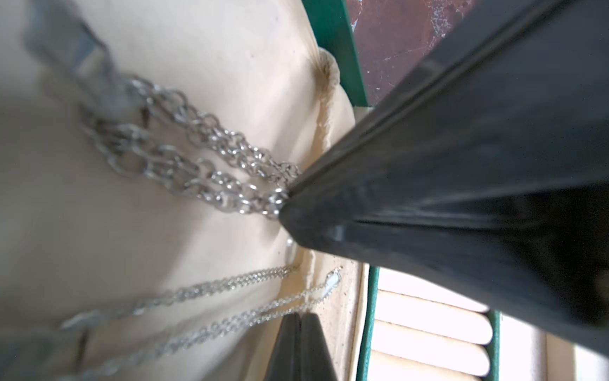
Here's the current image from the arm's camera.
<question>How far apart are point (193, 230) and point (494, 370) in real space, point to point, in inches?</question>
<answer>6.5 inches</answer>
<question>Estimate depth: point (283, 35). (Unit: inches)</question>
<answer>3.4 inches</answer>
<question>So which is further, point (193, 230) or point (526, 368)?</question>
<answer>point (526, 368)</answer>
